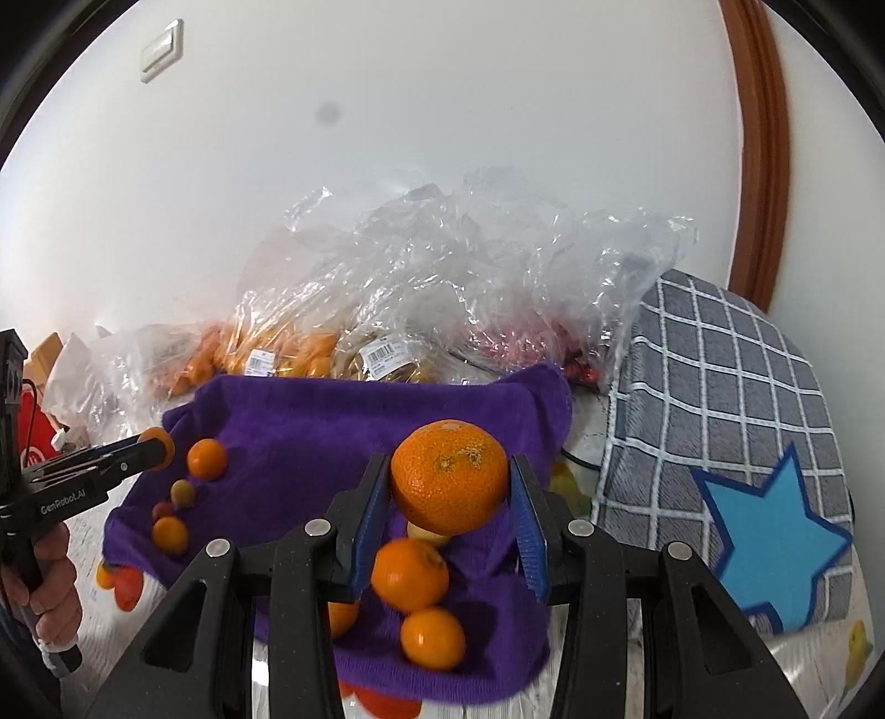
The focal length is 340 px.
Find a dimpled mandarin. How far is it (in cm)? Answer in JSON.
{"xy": [449, 470], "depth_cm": 10.2}
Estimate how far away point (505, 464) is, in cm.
11.1
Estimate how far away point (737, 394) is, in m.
0.204
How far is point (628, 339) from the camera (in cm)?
23.6
